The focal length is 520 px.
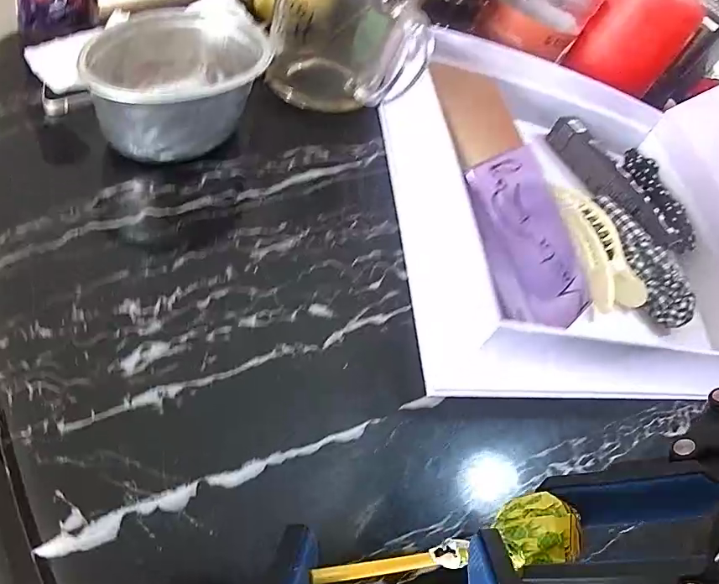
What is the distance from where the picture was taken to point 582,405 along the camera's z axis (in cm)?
23.5

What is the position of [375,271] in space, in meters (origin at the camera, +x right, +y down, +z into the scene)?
(0.007, -0.010, 0.246)

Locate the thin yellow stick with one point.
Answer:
(367, 567)

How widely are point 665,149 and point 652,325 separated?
163 mm

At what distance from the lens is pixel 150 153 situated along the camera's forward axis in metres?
0.238

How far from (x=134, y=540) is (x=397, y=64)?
0.799ft

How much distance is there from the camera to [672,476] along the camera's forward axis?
11.5 cm

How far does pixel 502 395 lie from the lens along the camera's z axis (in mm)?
226

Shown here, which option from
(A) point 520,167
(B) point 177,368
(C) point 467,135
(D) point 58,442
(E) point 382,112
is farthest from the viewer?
(E) point 382,112

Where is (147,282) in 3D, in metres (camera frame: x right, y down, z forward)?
(-0.092, -0.007, 0.213)

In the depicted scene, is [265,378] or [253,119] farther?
[253,119]

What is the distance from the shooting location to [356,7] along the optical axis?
9.40 inches

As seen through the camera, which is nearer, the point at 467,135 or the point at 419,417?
the point at 419,417

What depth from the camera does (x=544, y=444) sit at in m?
0.217

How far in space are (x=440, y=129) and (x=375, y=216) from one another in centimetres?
5.9

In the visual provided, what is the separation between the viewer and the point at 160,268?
21.8cm

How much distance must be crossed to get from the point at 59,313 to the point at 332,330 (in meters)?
0.120

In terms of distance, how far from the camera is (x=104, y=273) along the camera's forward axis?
210 mm
